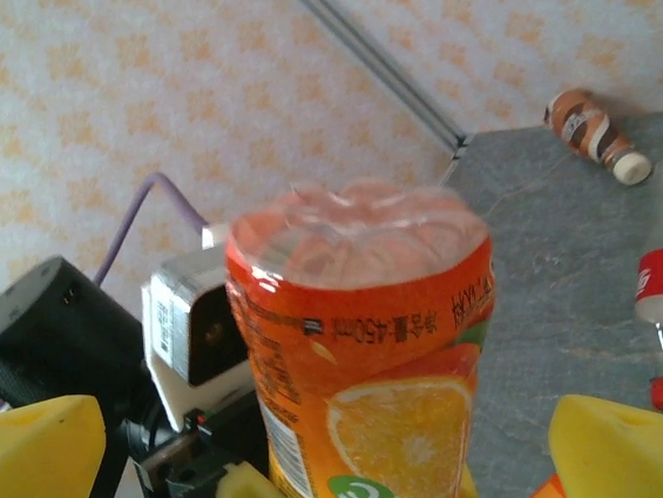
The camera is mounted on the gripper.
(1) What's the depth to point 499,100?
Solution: Roughly 73.3 cm from the viewpoint.
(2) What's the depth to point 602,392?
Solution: Roughly 42.0 cm from the viewpoint.
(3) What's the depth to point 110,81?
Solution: Roughly 66.4 cm from the viewpoint.
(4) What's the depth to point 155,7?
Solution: Roughly 67.2 cm from the viewpoint.
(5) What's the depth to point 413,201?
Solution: Roughly 10.7 cm from the viewpoint.
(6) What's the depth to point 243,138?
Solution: Roughly 75.5 cm from the viewpoint.
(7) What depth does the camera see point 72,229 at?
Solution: The depth is 67.4 cm.
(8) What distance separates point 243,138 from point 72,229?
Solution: About 29.8 cm apart.
